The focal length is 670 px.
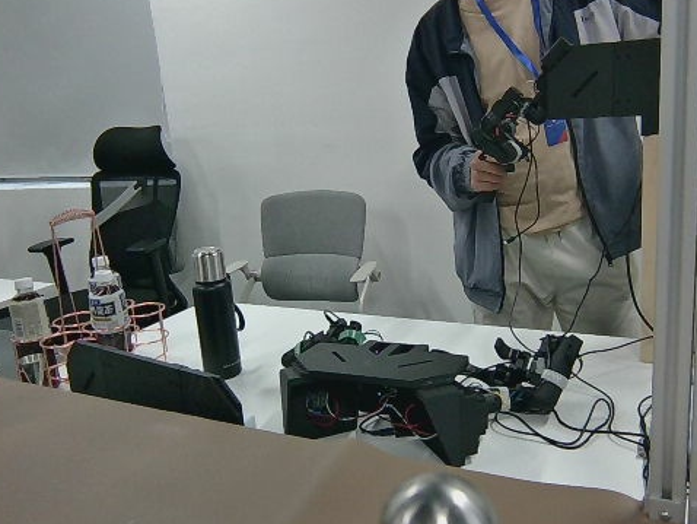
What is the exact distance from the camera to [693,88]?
49.7cm

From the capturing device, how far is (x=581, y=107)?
3.642ft

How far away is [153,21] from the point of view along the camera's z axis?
10.231ft

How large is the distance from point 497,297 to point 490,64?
1.801ft

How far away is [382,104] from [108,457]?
213.1cm

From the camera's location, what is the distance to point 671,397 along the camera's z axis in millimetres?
562

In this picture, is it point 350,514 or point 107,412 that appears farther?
point 107,412

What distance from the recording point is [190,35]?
3.047 metres

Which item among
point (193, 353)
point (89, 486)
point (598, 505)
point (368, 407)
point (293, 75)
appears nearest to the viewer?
point (598, 505)

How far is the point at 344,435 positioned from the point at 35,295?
0.646 m

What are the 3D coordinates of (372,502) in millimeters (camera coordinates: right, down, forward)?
(24, 240, 673)

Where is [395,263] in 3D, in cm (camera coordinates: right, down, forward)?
(20.4, 0.6, 288.8)

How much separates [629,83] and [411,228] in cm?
175.4

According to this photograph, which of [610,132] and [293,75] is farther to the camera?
[293,75]

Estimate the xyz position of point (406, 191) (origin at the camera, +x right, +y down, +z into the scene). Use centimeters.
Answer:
(23.8, -28.9, 277.3)

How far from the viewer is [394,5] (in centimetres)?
258.3

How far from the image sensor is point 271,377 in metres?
1.256

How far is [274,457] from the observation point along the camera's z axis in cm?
77.7

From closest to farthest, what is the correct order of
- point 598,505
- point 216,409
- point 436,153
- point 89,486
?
1. point 598,505
2. point 89,486
3. point 216,409
4. point 436,153

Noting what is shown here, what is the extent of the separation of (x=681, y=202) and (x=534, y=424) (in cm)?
56.1

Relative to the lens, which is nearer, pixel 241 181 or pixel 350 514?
pixel 350 514

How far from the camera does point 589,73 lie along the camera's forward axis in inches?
43.02

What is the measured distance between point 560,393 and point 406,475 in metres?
0.382
